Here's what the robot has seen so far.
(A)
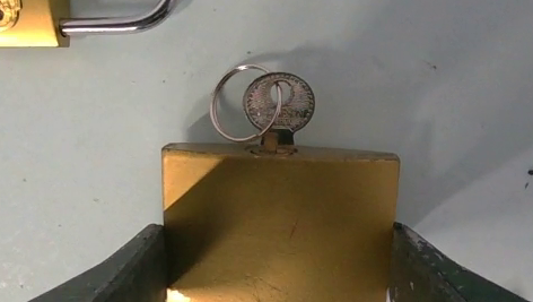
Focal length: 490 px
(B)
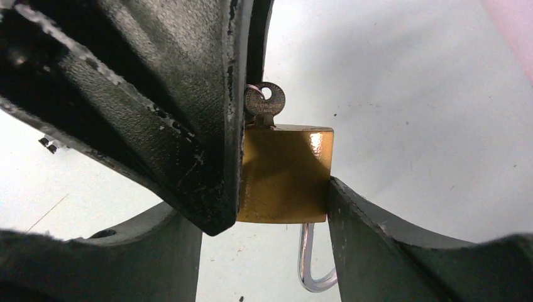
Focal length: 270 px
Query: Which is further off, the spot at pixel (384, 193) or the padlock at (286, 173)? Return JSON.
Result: {"result": "spot at pixel (384, 193)"}
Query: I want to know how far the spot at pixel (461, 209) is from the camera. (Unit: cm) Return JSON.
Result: {"result_cm": 35.6}
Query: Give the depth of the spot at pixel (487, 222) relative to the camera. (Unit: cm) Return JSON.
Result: {"result_cm": 36.3}
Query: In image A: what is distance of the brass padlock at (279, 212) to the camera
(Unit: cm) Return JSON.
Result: {"result_cm": 13.2}
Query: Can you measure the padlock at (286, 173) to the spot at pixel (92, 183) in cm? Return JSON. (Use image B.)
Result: {"result_cm": 21.9}
